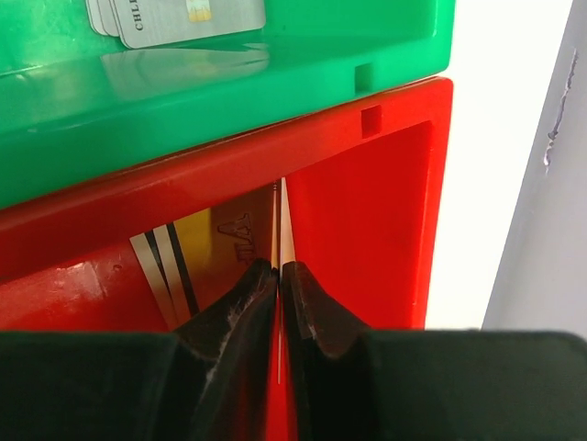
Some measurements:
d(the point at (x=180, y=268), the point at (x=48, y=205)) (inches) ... 4.1
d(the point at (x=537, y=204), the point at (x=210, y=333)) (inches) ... 16.2
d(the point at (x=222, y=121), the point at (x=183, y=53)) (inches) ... 2.5
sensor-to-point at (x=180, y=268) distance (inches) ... 6.4
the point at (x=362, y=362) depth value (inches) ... 1.4
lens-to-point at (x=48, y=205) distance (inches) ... 2.3
